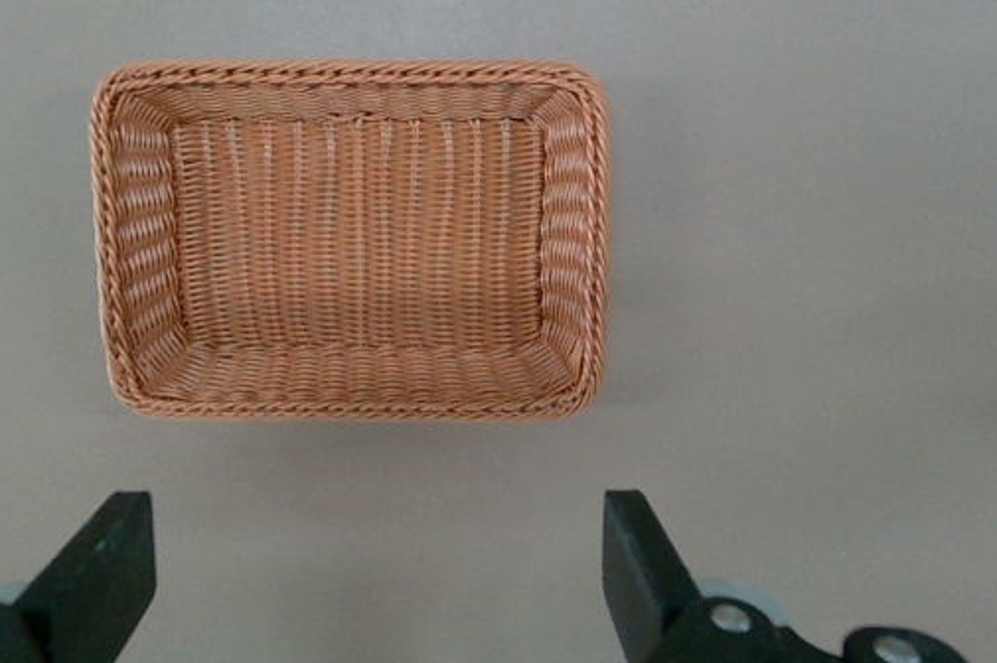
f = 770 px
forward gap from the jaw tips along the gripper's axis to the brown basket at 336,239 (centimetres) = 41
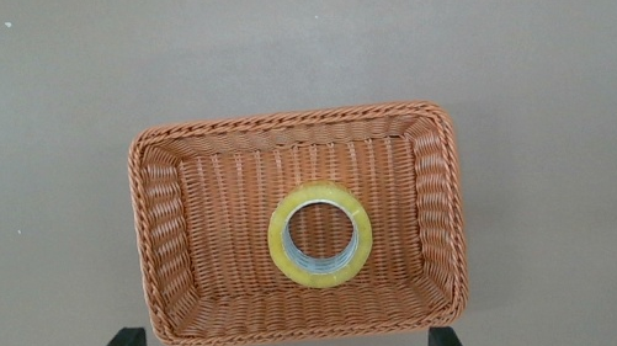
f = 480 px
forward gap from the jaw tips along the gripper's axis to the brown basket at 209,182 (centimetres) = 40
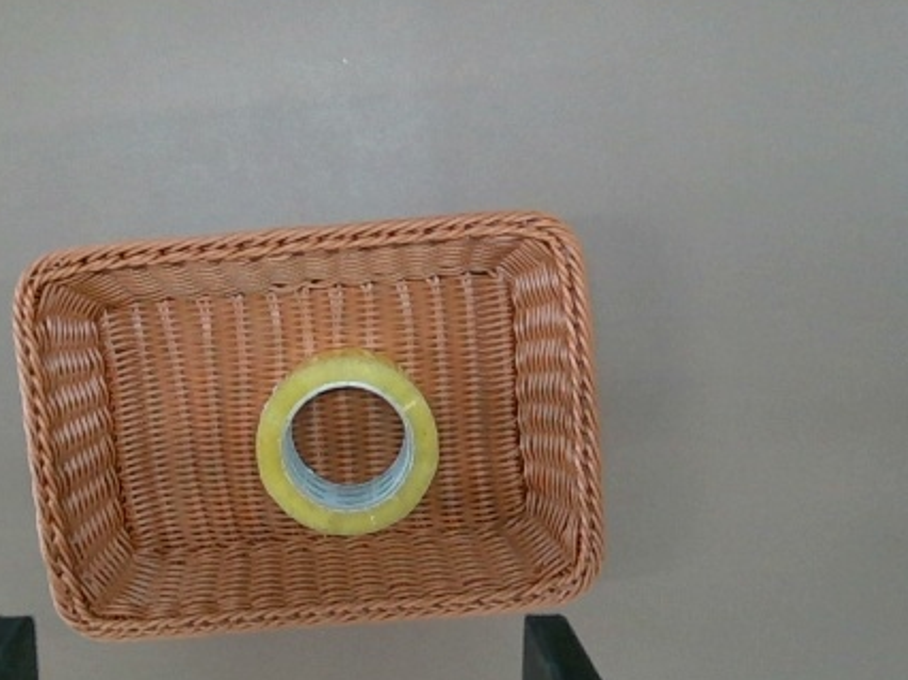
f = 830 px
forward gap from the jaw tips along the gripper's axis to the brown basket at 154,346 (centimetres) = 39
